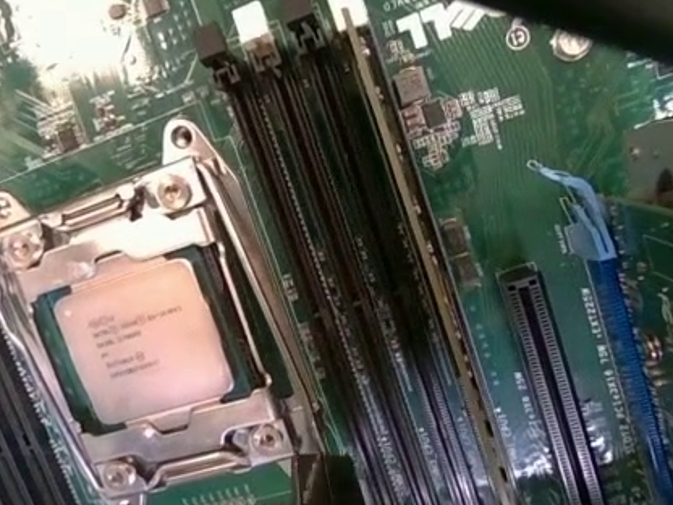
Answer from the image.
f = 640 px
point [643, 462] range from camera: 165 millimetres
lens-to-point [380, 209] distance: 156 millimetres
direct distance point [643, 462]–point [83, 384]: 149 millimetres
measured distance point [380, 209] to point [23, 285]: 99 millimetres
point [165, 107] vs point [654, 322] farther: point [165, 107]
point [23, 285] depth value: 167 millimetres
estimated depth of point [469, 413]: 164 millimetres
